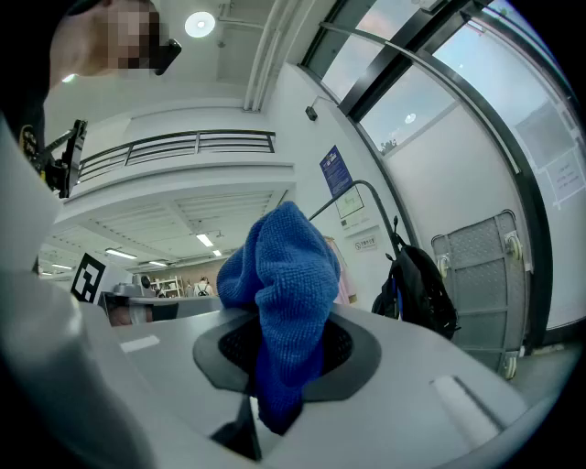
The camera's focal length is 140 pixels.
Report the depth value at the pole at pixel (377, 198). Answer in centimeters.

56.0 cm.

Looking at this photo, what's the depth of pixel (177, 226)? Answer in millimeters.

2634 mm.

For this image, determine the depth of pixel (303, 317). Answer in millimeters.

63 mm.

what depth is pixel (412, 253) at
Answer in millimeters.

453 mm.

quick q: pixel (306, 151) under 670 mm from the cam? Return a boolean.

False

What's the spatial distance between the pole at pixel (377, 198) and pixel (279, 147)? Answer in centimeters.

236.4 cm.

